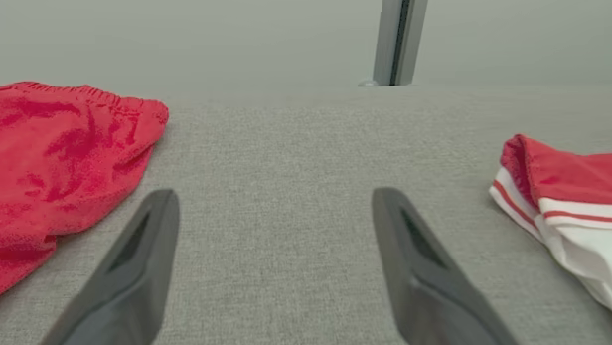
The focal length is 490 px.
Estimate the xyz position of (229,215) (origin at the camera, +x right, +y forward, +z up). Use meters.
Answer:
(-0.042, 0.264, -0.023)

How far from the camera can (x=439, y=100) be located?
1.385ft

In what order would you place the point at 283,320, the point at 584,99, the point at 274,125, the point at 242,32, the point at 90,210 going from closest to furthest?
the point at 283,320 < the point at 90,210 < the point at 274,125 < the point at 584,99 < the point at 242,32

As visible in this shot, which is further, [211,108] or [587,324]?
[211,108]

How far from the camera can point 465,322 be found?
2.92 inches

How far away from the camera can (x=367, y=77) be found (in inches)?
30.19

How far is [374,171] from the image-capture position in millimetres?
305

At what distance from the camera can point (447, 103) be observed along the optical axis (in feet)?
1.352

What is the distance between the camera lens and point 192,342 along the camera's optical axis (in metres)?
0.197

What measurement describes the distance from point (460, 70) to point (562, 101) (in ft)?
1.134

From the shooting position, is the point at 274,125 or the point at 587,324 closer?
the point at 587,324

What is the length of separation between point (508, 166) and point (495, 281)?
0.082m

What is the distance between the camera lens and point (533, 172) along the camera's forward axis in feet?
0.882

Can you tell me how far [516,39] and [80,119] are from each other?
65.7cm

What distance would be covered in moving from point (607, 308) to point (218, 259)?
181 millimetres

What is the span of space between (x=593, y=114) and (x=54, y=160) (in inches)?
15.91

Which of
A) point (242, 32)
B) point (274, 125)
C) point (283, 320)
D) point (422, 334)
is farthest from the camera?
point (242, 32)

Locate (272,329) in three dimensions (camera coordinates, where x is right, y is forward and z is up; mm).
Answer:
(-14, 205, -67)

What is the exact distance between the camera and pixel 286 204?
0.901ft

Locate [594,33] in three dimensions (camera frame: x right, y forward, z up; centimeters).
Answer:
(43.7, 73.8, 21.1)

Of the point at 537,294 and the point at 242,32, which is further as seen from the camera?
the point at 242,32

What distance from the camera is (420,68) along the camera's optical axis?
2.472 ft

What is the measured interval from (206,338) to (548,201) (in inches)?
7.25
